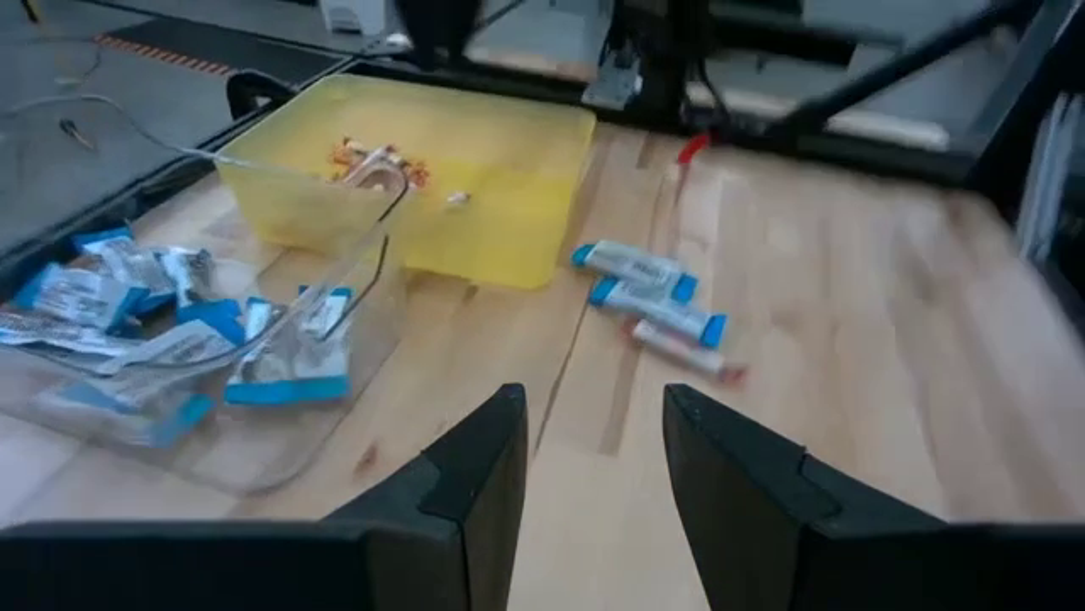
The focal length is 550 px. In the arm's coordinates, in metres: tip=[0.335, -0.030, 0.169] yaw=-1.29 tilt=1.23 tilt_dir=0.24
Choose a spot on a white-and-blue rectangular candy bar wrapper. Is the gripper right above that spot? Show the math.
White-and-blue rectangular candy bar wrapper: pixel (616, 294)
Where the gripper would land: below the picture
Offset right in the picture ≈ 0.056 m
Offset up in the picture ≈ 0.236 m
Picture right, in the arm's axes = (cos(yaw), sin(yaw)) = (cos(-1.29), sin(-1.29)) = (0.277, -0.961)
Picture up, in the arm's axes = (-sin(yaw), cos(yaw)) = (0.961, 0.277)
Move = offset right * picture right + offset up * picture up = 0.056 * (0.277, -0.961) + 0.236 * (0.961, 0.277) = (0.242, 0.012) m
Target = tip + move = (0.335, -0.030) + (0.242, 0.012) = (0.577, -0.018) m
Length of the move = sqrt(0.242^2 + 0.012^2) = 0.242 m
Lined up (within 0.02 m)? 0.242 >= 0.02, so no
